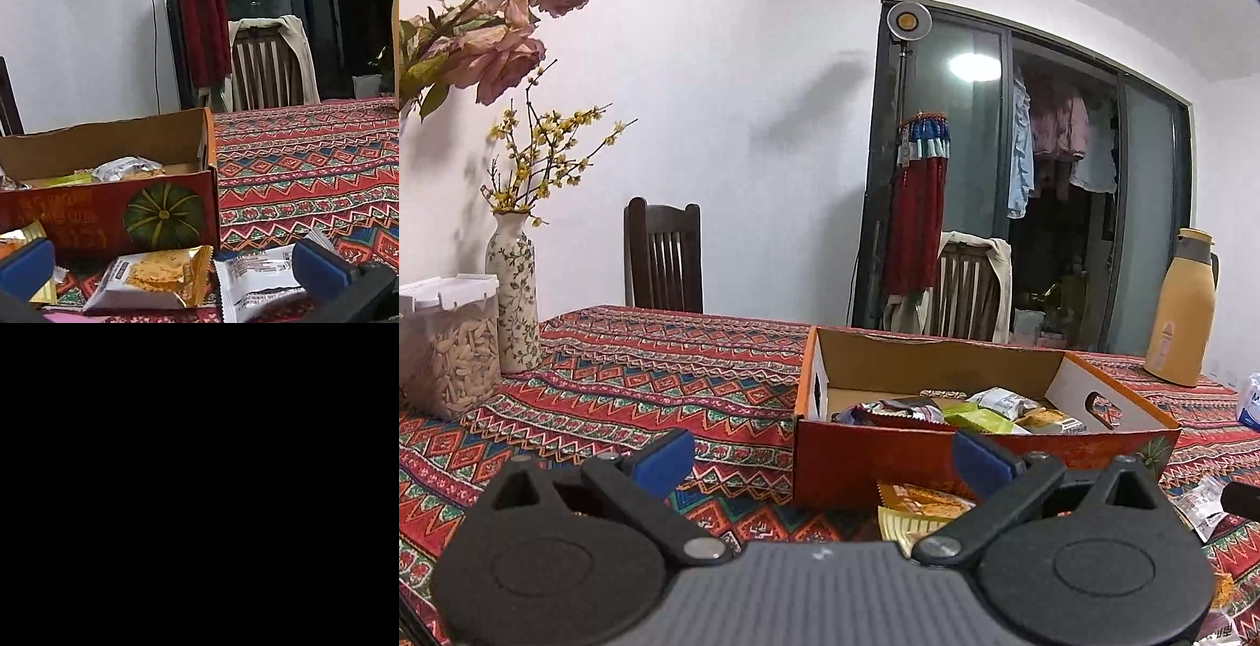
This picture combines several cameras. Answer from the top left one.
The camera is separated from the box near (56, 208) by twenty-six centimetres.
In camera coordinates, the white pack near (254, 284) has a depth of twenty-one centimetres.
As far as I can tell, point (34, 149) is forty-eight centimetres from the camera.
Of the tablecloth near (370, 193) and the cracker pack near (154, 277), the one farther from the camera is the tablecloth.
